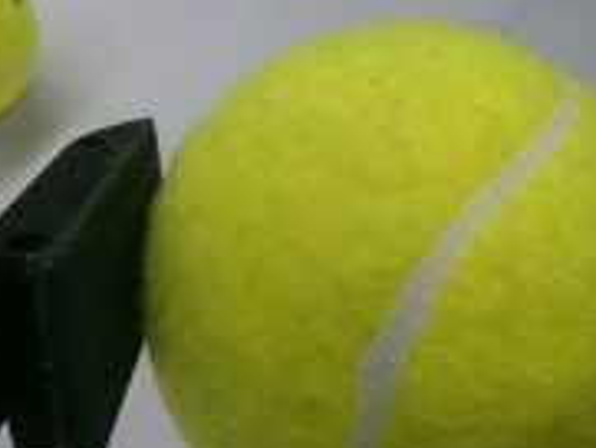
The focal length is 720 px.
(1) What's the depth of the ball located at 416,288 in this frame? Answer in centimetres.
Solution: ~7.3 cm
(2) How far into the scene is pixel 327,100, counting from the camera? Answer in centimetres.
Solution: ~8.2 cm
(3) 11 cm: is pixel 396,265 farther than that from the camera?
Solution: no
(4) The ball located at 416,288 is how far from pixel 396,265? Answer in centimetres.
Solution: ~0.3 cm
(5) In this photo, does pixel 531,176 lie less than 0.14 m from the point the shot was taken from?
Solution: yes
